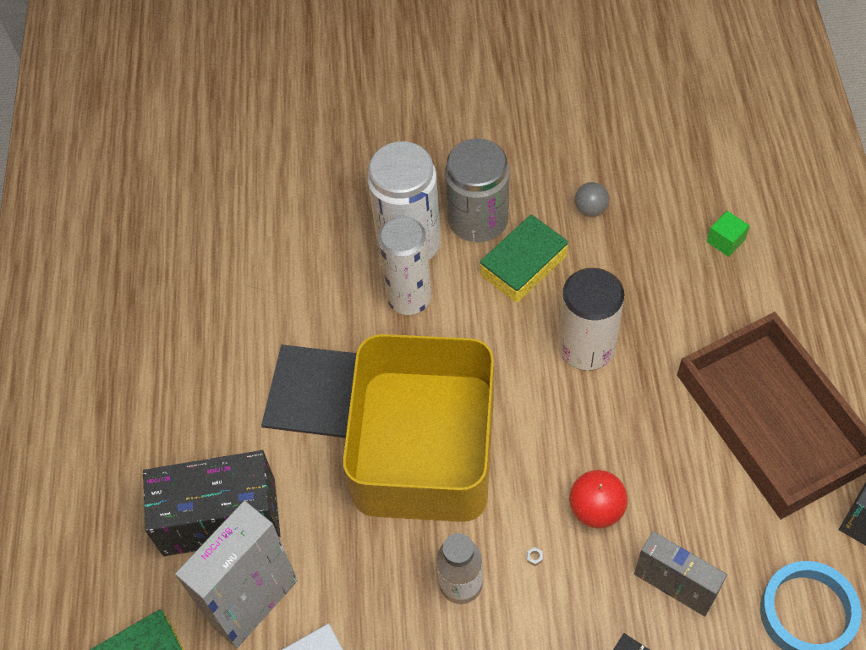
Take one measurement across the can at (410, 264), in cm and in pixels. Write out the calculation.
True size ≈ 5.1 cm
Edges: (382, 267), (428, 263)
Size in pixels = sqrt((428 - 382)^2 + (267 - 263)^2) = 46 px
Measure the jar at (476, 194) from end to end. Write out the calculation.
True size ≈ 12.9 cm
Edges: (476, 138), (476, 241)
Size in pixels = 241 - 138 = 103 px
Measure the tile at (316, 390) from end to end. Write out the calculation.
True size ≈ 9.3 cm
Edges: (270, 385), (350, 395)
Size in pixels = sqrt((350 - 270)^2 + (395 - 385)^2) = 81 px
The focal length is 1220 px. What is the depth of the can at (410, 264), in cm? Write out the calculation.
Distance from the camera = focal length * true size / size in pixels = 1220 * 5.1 / 46 = 135.3 cm
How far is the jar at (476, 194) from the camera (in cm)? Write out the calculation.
Distance from the camera = focal length * true size / size in pixels = 1220 * 12.9 / 103 = 152.8 cm
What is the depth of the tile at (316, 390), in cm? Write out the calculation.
Distance from the camera = focal length * true size / size in pixels = 1220 * 9.3 / 81 = 140.1 cm
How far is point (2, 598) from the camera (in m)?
1.291
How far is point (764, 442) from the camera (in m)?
1.337
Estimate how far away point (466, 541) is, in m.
1.187
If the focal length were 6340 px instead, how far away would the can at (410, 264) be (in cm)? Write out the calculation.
Distance from the camera = focal length * true size / size in pixels = 6340 * 5.1 / 46 = 702.9 cm
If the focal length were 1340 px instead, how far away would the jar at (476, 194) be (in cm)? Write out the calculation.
Distance from the camera = focal length * true size / size in pixels = 1340 * 12.9 / 103 = 167.8 cm
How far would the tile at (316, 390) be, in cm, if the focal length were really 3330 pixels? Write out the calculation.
Distance from the camera = focal length * true size / size in pixels = 3330 * 9.3 / 81 = 382.3 cm
